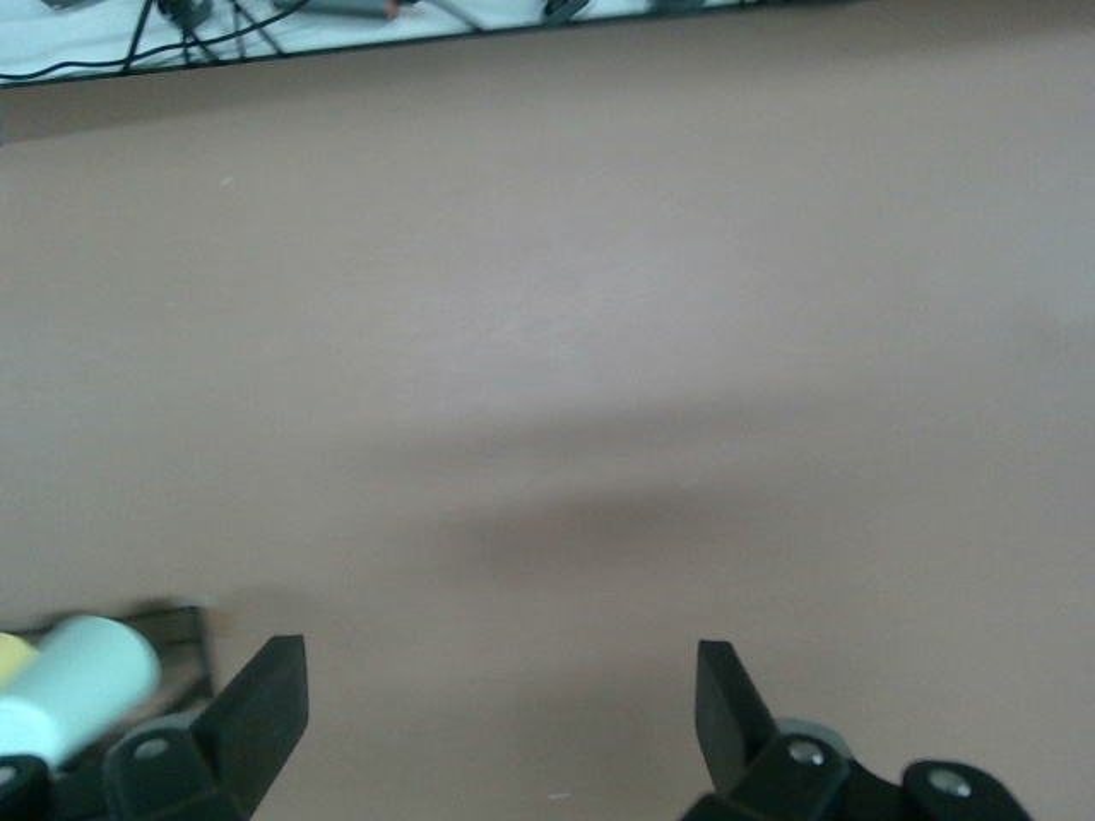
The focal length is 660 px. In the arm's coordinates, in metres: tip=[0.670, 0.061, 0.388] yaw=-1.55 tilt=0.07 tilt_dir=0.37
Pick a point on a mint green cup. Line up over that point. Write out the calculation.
Mint green cup: pixel (79, 685)
Spot straight below the gripper: (546, 461)
Offset right in the image ~ -0.309 m
Offset up in the image ~ -0.132 m
Image right, in the arm's axes = (cos(yaw), sin(yaw)) = (cos(-1.55), sin(-1.55)) = (0.021, -1.000)
Image up, in the arm's axes = (-sin(yaw), cos(yaw)) = (1.000, 0.021)
Move = offset right * image right + offset up * image up = -0.309 * (0.021, -1.000) + (-0.132) * (1.000, 0.021) = (-0.138, 0.306) m
Target = tip + move = (0.670, 0.061) + (-0.138, 0.306) = (0.532, 0.367) m
Length of the move = sqrt((-0.138)**2 + 0.306**2) = 0.336 m
Lined up before moving (within 0.02 m)? 0.336 >= 0.02, so no
